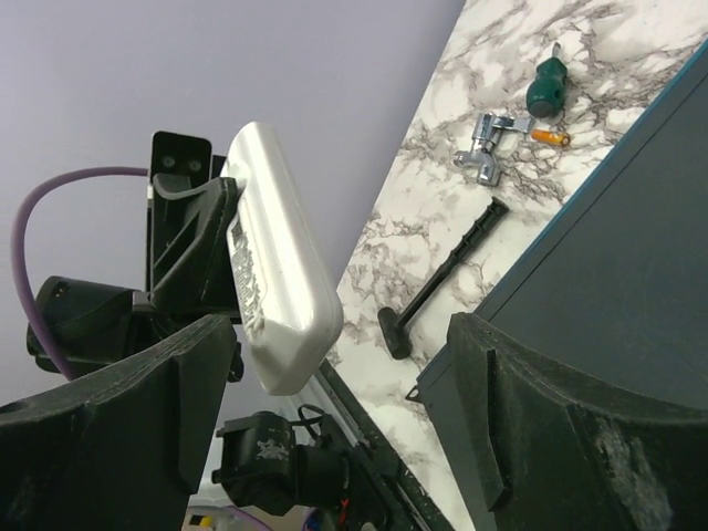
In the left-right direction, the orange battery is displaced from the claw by 7.7 in to the right.
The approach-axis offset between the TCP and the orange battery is 10.5 in.
